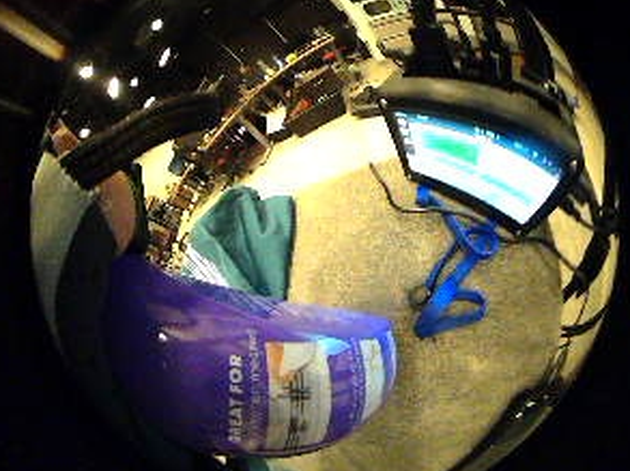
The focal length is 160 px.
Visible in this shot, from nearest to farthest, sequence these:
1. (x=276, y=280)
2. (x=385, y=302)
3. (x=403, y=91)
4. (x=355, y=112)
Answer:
(x=403, y=91)
(x=385, y=302)
(x=276, y=280)
(x=355, y=112)

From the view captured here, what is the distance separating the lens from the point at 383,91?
7.5cm

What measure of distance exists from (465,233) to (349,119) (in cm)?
142.3

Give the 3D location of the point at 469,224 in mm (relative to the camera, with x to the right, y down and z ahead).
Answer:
(119, -6, 93)

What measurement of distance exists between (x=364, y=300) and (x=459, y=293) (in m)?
0.074

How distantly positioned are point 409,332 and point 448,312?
0.104 ft

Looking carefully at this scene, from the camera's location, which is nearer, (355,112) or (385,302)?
(385,302)

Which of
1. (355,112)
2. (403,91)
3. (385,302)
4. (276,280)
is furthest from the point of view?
(355,112)

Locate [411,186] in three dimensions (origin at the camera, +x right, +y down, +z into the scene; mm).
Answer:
(93, -47, 137)

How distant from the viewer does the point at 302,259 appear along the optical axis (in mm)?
186

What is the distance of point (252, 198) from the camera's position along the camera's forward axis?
0.241 m

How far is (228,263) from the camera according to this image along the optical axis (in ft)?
0.597

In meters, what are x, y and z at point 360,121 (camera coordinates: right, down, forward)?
(0.337, -0.867, 1.032)

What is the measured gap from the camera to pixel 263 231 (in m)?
0.207

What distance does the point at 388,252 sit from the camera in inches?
5.19

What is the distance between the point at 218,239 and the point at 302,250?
107 millimetres

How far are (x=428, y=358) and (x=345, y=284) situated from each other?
0.305 feet

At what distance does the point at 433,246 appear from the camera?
0.360ft

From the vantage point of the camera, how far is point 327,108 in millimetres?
1148

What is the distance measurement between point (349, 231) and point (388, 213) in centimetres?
4.2

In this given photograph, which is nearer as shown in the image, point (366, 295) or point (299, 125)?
point (366, 295)

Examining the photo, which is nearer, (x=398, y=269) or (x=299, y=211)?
(x=398, y=269)

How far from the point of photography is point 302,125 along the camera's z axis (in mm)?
1284
